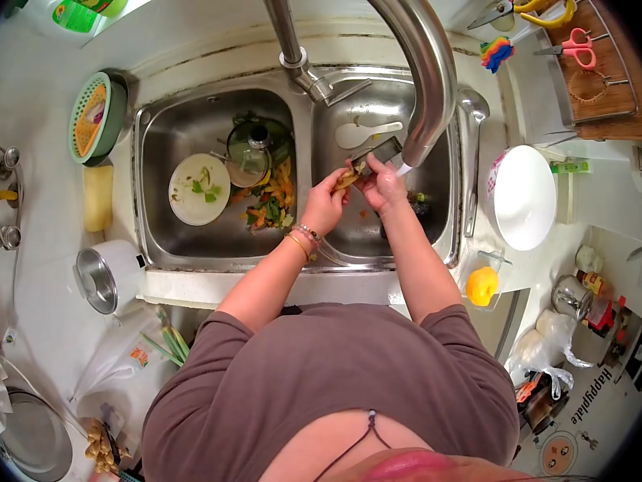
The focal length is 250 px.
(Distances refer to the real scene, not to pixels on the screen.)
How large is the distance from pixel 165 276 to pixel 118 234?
190 millimetres

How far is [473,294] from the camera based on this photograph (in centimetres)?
44.6

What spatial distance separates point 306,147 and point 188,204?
36.3 cm

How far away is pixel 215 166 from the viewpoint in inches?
22.73

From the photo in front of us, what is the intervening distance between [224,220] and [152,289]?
0.926 ft

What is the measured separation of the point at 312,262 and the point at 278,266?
152mm

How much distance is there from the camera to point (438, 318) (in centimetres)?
33.6

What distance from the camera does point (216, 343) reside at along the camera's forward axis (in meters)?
0.268

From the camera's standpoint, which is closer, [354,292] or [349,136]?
[354,292]

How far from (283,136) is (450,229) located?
46.8 centimetres

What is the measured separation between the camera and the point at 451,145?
17.84 inches

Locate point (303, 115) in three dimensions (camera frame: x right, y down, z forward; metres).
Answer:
(-0.032, -0.254, 0.456)

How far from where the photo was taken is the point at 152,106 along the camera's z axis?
1.443ft

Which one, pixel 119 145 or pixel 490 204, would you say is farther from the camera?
pixel 119 145

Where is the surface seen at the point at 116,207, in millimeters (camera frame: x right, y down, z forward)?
(-533, -87, 479)

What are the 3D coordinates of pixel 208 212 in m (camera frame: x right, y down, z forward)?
(-0.289, -0.073, 0.587)

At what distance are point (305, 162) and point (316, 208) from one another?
0.127 m

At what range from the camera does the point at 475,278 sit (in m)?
0.442

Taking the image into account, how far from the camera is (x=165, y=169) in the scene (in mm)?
589

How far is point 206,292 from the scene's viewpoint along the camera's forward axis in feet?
1.766

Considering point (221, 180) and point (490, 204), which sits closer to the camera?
point (490, 204)
